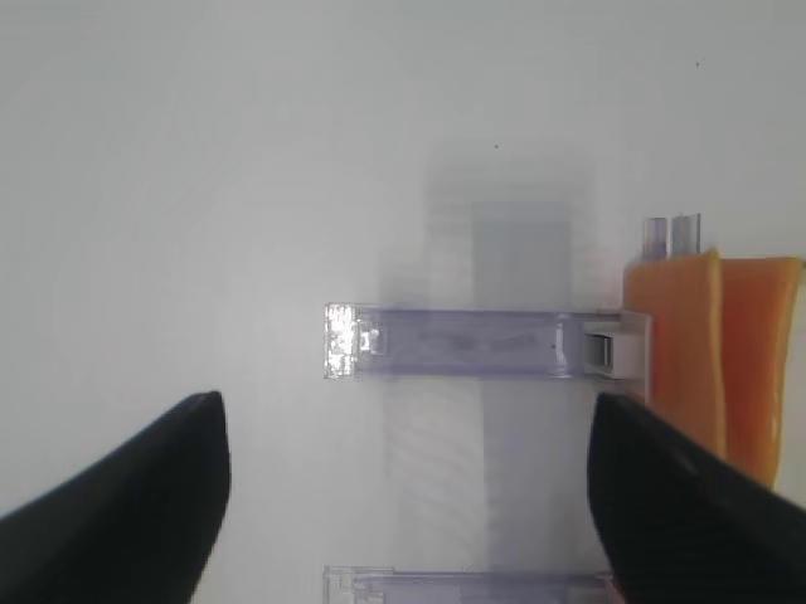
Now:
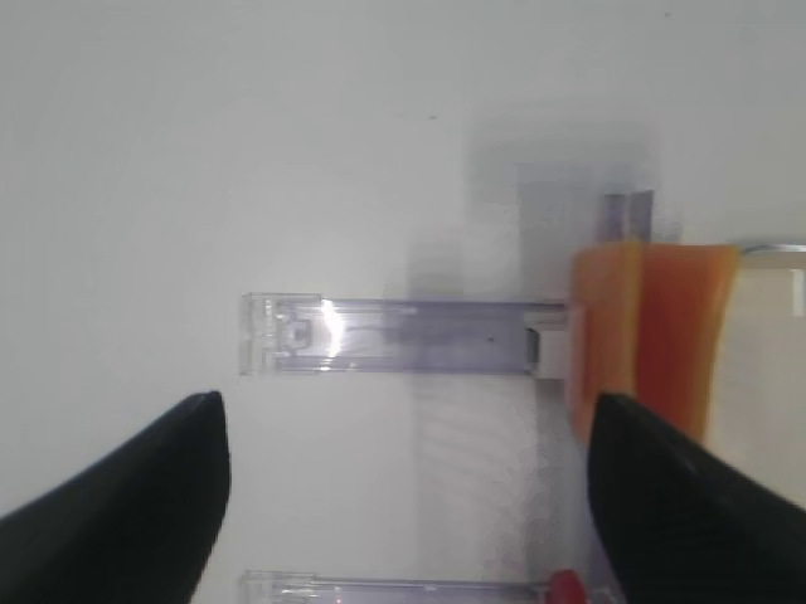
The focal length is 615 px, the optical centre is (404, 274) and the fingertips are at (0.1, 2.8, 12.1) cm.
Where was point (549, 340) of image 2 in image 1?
[623, 344]
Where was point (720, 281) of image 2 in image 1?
[788, 289]
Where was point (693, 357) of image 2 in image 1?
[772, 354]
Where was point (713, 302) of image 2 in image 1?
[782, 308]
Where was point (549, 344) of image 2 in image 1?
[623, 348]
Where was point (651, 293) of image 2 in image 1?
[730, 301]
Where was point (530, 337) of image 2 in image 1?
[595, 343]
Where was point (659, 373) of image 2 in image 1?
[738, 370]
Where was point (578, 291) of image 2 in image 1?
[638, 302]
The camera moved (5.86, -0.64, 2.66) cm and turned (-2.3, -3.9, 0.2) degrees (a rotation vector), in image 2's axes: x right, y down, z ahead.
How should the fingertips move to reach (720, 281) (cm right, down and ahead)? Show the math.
Match in image 1: (788, 289)
Lens distortion: small
Without the rotation = (788, 289) rotated by (2.3, 3.9, -0.2) degrees = (849, 263)
Shift in x = 849 - 720 = 129 px
Pixels from centre = 849 - 404 = 445 px
Depth = (focal length · move right - pixels from centre · move ahead) / shift = (615 · 5.86 - 445 · 2.66) / 129 = (3603.9 - 1183.7) / 129 = 2420.2 / 129 = 18.8 cm
Right of the camera = (x - centre x) · depth / focal length = (720 - 404) · 18.8 / 615 = 9.7 cm
Down from the camera = (y - centre y) · depth / focal length = (281 - 274) · 18.8 / 615 = 0.2 cm
Offset = (right, down, depth) - fingertips = (9.7, 0.2, 18.8) - (0.1, 2.8, 12.1) = (9.6, -2.6, 6.7) cm
Would closing now pinch that exact spot? no
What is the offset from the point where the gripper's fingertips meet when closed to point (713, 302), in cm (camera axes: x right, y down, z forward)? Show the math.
Match in image 1: (782, 308)
Lens distortion: small
Without the rotation = (782, 308) rotated by (2.3, 3.9, -0.2) degrees = (842, 283)
Shift in x = 842 - 713 = 129 px
Pixels from centre = 842 - 404 = 438 px
Depth = (focal length · move right - pixels from centre · move ahead) / shift = (615 · 5.86 - 438 · 2.66) / 129 = (3603.9 - 1165.08) / 129 = 2438.82 / 129 = 18.9 cm
Right of the camera ≈ 9.3 cm
Down from the camera ≈ 0.9 cm
Offset = (right, down, depth) - fingertips = (9.3, 0.9, 18.9) - (0.1, 2.8, 12.1) = (9.2, -1.9, 6.8) cm
Would closing now pinch that exact spot? no
